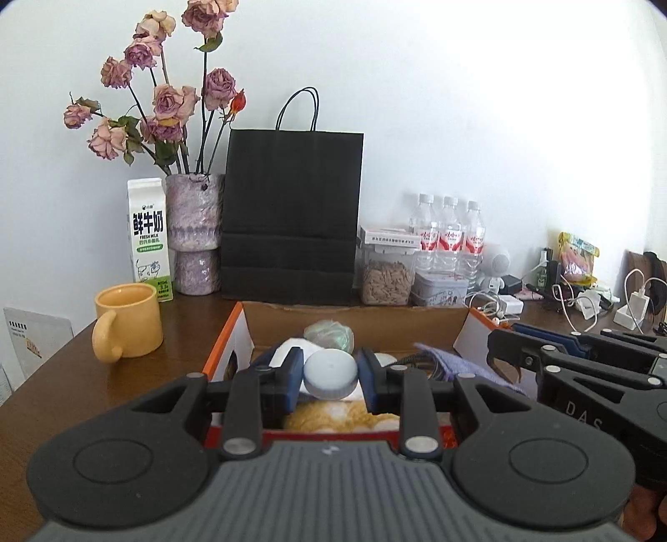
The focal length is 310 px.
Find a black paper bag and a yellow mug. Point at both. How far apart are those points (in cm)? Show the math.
Black paper bag: at (290, 206), depth ≈ 56.0 cm
Yellow mug: at (128, 328), depth ≈ 33.7 cm
Gap across the image ≈ 27.2 cm
Depth gap = 56.0 - 33.7 = 22.3 cm
Straight-line distance = √(gap across the image² + depth gap²) = √(27.2² + 22.3²) = 35.2 cm
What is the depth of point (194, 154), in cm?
58.6
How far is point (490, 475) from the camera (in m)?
0.046
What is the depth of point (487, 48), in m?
0.576
